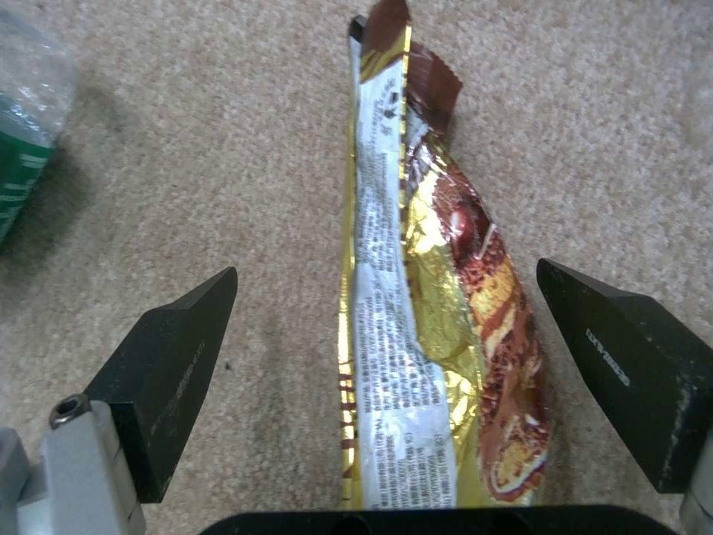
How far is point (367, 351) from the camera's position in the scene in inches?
5.14

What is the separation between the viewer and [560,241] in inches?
5.57

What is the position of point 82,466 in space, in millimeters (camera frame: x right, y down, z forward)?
(-47, 26, 62)

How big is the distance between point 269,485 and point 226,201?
3.81 inches

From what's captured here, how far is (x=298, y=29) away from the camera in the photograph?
0.18 m

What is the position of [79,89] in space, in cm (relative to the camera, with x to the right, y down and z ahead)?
(-15.0, -7.1, 19.3)

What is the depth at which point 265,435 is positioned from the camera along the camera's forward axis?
14.9 centimetres

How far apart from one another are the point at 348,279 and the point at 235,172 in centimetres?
7.4

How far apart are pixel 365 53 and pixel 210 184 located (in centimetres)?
8.9

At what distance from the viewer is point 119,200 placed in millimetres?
178

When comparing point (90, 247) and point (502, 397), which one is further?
point (90, 247)

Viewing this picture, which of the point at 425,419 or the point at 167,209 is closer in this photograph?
the point at 425,419

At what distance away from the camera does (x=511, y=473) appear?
0.10 metres

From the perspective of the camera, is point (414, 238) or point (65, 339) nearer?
point (414, 238)

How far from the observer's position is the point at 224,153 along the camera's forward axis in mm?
175

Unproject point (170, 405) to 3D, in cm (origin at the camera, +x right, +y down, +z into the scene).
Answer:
(-4.4, 2.5, 8.4)

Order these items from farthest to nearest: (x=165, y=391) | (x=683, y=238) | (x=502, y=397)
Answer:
1. (x=683, y=238)
2. (x=502, y=397)
3. (x=165, y=391)

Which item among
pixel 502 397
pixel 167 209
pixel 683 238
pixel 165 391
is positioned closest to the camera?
pixel 165 391

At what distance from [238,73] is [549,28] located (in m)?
0.15

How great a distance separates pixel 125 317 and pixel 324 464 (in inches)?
4.15

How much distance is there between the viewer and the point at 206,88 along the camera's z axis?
0.601ft

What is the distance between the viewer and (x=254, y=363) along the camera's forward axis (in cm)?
15.5

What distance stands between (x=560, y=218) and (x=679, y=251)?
0.04m
